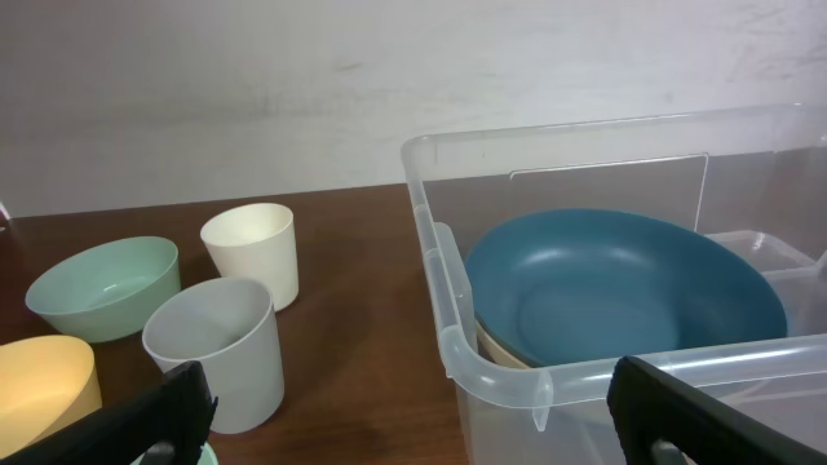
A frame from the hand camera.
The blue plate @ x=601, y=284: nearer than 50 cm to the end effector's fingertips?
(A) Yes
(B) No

A

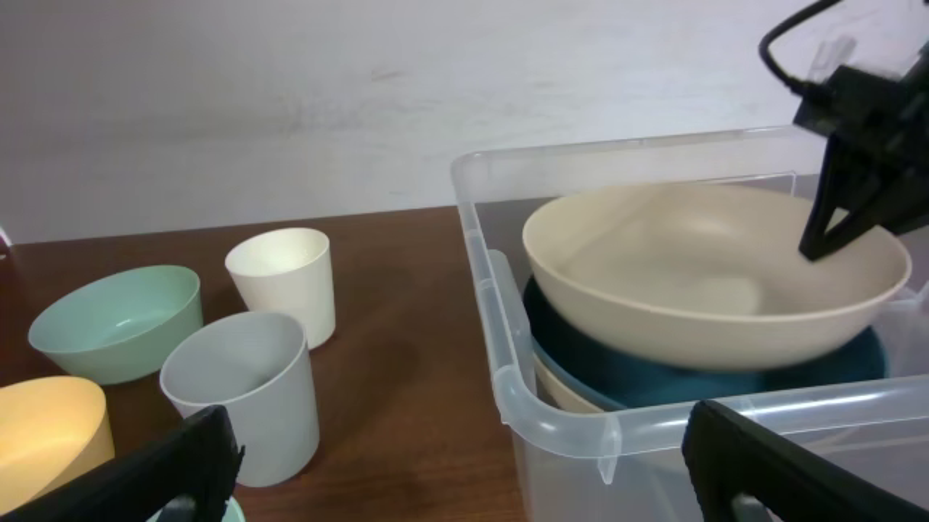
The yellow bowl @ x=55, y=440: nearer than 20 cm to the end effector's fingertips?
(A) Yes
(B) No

B

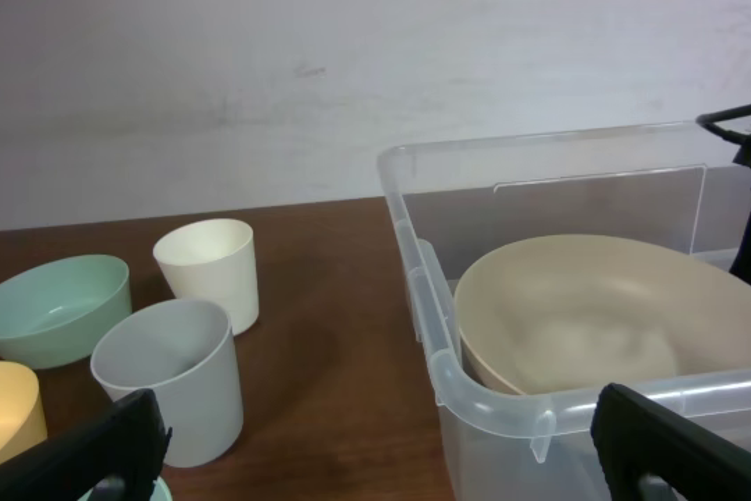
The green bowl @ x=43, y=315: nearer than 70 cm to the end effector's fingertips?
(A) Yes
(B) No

A

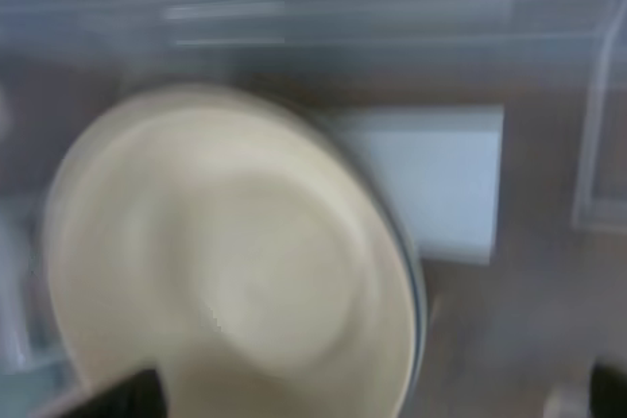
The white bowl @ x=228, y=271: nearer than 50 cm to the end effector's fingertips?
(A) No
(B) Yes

B

